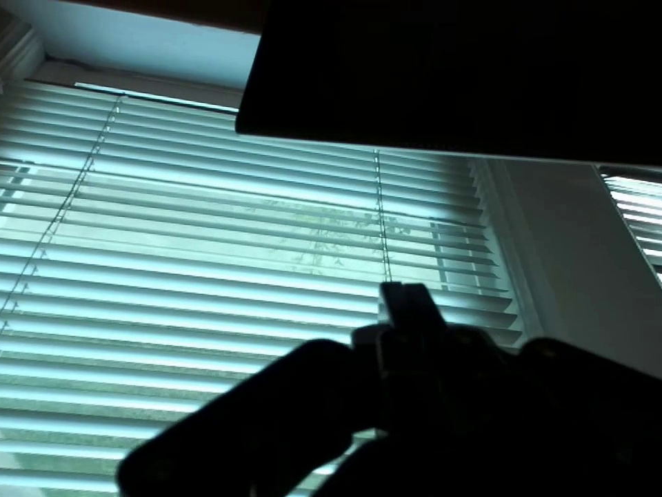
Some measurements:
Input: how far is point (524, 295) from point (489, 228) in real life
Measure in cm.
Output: ~11 centimetres
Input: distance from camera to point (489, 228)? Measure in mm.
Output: ~582 millimetres
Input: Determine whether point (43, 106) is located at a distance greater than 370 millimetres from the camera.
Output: Yep
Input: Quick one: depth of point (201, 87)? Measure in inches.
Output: ~27 inches
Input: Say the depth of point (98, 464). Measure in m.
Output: ~0.35 metres
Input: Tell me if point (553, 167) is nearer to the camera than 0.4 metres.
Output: Nope
